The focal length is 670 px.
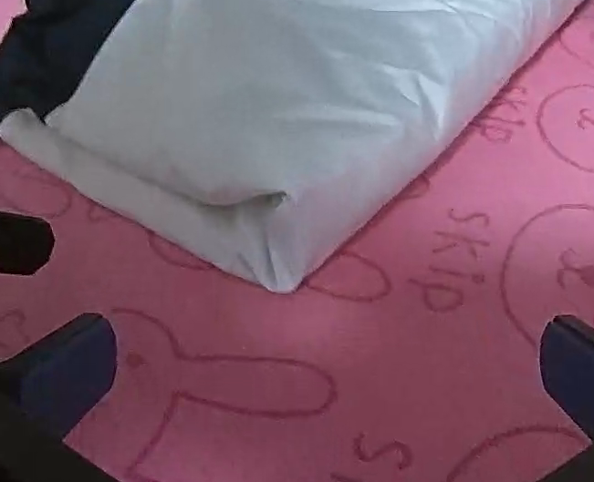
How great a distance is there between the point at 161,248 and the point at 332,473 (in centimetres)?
11.1

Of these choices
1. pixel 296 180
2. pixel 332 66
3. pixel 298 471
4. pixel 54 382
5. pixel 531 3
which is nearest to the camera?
pixel 54 382

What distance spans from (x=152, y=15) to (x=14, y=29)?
0.259 ft

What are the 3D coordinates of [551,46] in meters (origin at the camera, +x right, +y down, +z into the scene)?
(0.142, -0.107, 0.355)

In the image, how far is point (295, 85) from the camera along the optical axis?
24.7cm

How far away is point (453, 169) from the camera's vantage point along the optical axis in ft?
0.900

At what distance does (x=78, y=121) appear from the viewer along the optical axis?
28.5 centimetres

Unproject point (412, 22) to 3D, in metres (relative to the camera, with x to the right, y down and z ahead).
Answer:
(0.048, -0.090, 0.273)

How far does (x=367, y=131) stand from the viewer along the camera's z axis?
0.759 ft

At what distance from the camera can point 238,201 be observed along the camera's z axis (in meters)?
0.226

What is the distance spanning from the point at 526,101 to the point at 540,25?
0.156 ft

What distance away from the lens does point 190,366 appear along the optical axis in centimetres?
20.9

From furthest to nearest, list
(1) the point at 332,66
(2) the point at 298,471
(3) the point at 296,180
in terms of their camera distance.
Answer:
(1) the point at 332,66 → (3) the point at 296,180 → (2) the point at 298,471

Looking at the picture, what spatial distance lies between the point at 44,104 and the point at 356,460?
22.1 centimetres

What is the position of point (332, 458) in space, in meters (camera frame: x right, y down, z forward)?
(0.009, 0.060, 0.181)

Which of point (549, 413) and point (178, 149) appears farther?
point (178, 149)

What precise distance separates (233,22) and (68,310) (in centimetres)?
14.0

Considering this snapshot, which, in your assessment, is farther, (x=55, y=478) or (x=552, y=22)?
(x=552, y=22)

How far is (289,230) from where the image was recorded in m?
0.214

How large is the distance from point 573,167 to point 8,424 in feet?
0.827

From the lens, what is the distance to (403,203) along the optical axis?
0.855 feet

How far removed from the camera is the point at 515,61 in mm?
308
